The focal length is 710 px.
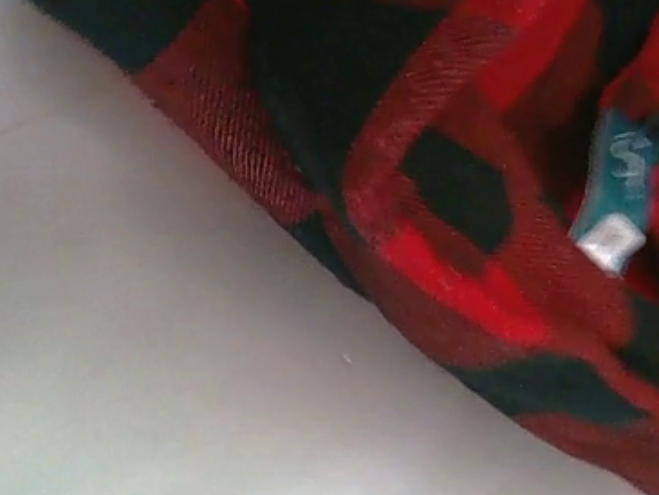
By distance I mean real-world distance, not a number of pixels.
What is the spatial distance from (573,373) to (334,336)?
0.056 meters

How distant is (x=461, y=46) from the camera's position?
9.9cm

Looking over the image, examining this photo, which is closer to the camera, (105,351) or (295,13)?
(295,13)

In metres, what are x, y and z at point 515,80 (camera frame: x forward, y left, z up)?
(0.151, -0.039, 0.035)

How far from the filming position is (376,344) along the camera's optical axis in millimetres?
169

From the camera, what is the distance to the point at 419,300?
0.118 metres

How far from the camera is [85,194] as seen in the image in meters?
0.137

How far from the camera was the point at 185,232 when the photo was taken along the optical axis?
0.147m

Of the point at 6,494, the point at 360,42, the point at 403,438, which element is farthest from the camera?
the point at 403,438

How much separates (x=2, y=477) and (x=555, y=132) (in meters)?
0.135

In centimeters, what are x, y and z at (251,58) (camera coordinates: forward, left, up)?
(11.5, 1.2, 3.0)

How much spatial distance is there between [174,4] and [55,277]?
57 mm

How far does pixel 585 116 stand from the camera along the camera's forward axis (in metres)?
0.164

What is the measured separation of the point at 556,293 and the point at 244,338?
0.216ft

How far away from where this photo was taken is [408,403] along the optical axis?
17.5cm

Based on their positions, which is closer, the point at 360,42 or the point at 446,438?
the point at 360,42

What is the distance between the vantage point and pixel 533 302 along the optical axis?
0.123m
